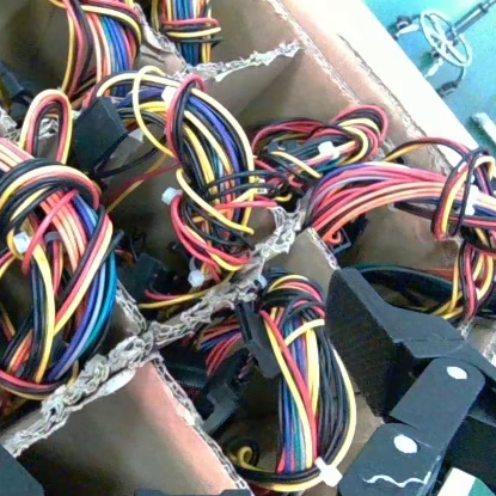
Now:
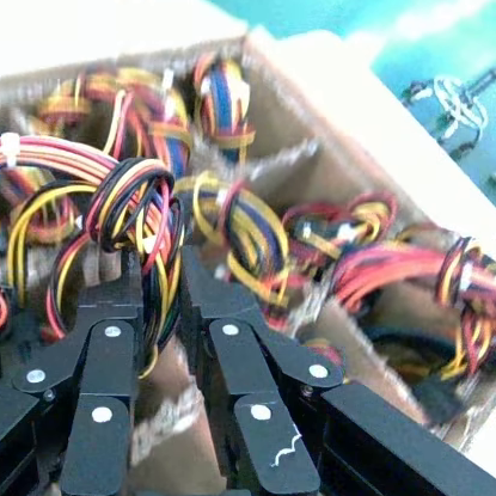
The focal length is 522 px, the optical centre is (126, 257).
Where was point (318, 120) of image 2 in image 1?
[300, 17]
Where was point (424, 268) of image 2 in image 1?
[422, 191]
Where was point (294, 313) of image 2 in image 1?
[261, 246]
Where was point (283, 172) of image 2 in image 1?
[255, 81]
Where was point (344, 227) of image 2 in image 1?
[326, 145]
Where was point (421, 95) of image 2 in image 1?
[407, 29]
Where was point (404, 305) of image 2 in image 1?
[391, 237]
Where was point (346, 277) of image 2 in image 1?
[325, 203]
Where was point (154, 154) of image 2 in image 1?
[90, 42]
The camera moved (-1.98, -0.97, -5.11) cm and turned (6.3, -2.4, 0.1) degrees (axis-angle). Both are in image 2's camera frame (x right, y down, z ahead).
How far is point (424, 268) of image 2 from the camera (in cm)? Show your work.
Match in image 1: (422, 191)
Lens distortion: small
Corrected for the turn = (422, 191) rotated by (-6.3, 2.4, -0.1) degrees = (449, 247)
Parallax in x = 449 − 424 = 25 px
Pixels from centre = 449 − 126 = 323 px
Depth = (focal length × move right − pixels from centre × move ahead) / parallax = (522 × (-1.98) − 323 × (-5.11)) / 25 = (-1033.56 − (-1650.53)) / 25 = 616.97 / 25 = 24.7 cm
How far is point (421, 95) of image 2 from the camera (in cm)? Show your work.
Match in image 1: (407, 29)
Lens distortion: small
Corrected for the turn = (407, 29) rotated by (-6.3, 2.4, -0.1) degrees = (423, 90)
Parallax in y = 90 − 95 = -5 px, too small to triangulate
Estimated depth ≈ 246.9 cm
